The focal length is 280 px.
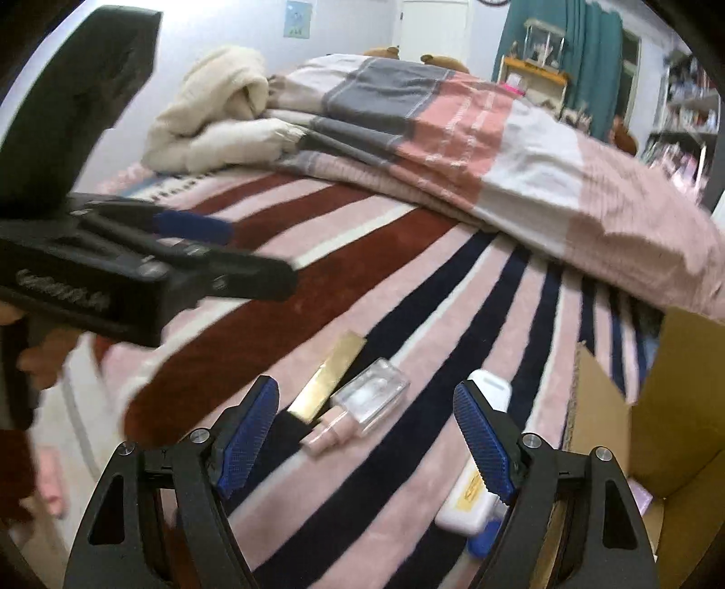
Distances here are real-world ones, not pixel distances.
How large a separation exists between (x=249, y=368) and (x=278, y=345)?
33 mm

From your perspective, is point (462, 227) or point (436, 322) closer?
point (436, 322)

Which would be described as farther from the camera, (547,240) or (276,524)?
(547,240)

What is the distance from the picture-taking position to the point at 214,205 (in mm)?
392

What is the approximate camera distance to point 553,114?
59.27 inches

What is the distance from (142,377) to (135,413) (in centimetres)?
3.6

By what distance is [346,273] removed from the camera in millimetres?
306

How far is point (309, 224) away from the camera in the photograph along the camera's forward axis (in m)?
0.370

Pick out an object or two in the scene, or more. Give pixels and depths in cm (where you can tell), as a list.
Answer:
- gold stick [327, 377]: 20.5 cm
- pink cap [332, 430]: 17.5 cm
- white earbud case [491, 387]: 21.0 cm
- cream blanket [217, 113]: 45.7 cm
- open cardboard box [670, 403]

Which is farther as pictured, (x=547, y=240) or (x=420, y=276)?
(x=547, y=240)

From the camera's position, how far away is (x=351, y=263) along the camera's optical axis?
0.321 meters

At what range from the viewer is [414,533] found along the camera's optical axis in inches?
5.47

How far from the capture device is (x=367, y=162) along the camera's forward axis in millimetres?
456

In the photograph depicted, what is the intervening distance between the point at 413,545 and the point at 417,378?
136 millimetres

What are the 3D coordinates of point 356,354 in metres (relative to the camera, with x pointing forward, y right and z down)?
(0.224, -0.004, 0.037)

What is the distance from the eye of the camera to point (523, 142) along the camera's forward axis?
1.165 feet

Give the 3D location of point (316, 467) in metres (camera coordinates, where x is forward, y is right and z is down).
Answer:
(0.167, -0.032, 0.108)

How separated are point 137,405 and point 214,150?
0.520 metres
